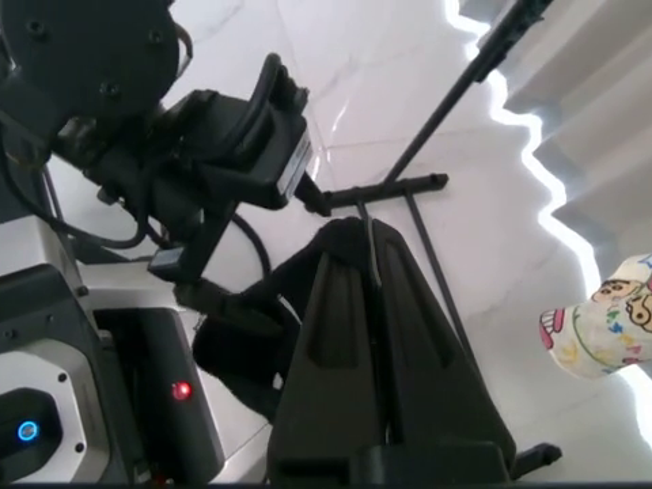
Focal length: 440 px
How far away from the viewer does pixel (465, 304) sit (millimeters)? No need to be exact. 1085 mm from the camera.
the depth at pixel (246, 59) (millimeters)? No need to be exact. The depth is 1186 mm.
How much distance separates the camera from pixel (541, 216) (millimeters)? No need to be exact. Close to 1191 mm.
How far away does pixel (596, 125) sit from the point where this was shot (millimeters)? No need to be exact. Roughly 1054 mm from the viewpoint.
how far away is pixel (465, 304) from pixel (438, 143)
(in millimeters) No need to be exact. My estimate is 458 mm.
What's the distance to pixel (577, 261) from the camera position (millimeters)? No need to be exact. Around 1164 mm.
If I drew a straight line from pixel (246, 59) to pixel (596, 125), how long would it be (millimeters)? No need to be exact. 910 mm or so.
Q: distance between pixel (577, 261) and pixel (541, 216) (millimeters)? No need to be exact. approx 151 mm
